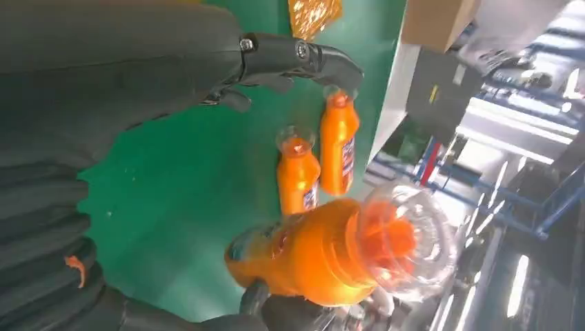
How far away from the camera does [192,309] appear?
1.526 ft

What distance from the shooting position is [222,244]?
472mm

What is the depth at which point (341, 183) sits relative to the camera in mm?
649
